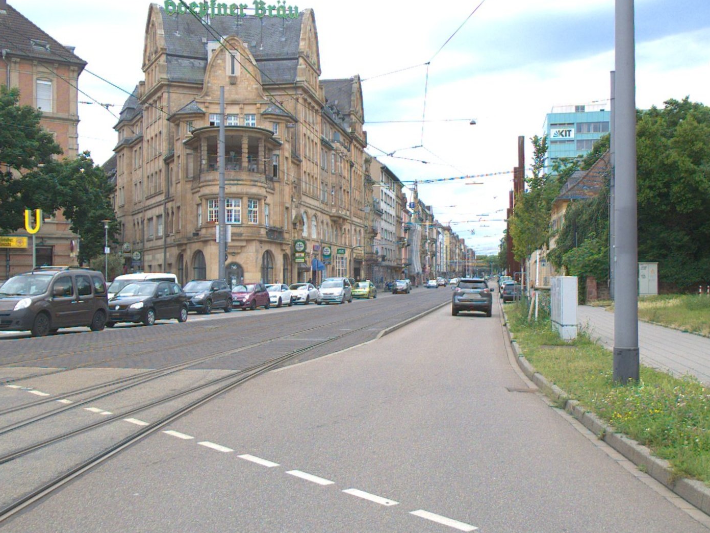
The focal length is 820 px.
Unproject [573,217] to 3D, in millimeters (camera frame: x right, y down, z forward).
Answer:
(14731, -3129, 56022)

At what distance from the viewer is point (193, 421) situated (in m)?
8.71

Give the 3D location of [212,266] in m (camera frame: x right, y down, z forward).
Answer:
(-10.70, 0.02, 61.56)

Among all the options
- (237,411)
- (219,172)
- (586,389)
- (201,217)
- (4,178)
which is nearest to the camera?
(237,411)

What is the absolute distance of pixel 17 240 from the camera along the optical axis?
53.8m

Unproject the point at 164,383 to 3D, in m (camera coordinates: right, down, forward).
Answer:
(-2.73, 1.60, 11.76)

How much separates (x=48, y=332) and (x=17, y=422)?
13.4 m

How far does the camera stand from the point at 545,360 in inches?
566

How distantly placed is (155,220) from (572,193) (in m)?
39.0

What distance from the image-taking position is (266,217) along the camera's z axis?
67222 millimetres

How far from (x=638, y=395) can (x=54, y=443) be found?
6.03m

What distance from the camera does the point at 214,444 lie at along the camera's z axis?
24.6 feet

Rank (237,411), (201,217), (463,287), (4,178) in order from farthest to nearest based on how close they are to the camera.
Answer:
(201,217) > (4,178) > (463,287) > (237,411)

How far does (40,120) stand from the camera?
46384 millimetres

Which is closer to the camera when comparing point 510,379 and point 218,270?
point 510,379

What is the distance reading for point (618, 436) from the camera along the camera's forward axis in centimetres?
799

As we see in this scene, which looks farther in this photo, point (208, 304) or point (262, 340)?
point (208, 304)

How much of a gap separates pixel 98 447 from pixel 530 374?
8.37 meters

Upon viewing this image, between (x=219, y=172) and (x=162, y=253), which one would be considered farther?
(x=162, y=253)

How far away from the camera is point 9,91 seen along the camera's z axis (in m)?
45.9

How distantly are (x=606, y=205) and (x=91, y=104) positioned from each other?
39.7m

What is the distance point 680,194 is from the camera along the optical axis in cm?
4577

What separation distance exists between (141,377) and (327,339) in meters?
8.05
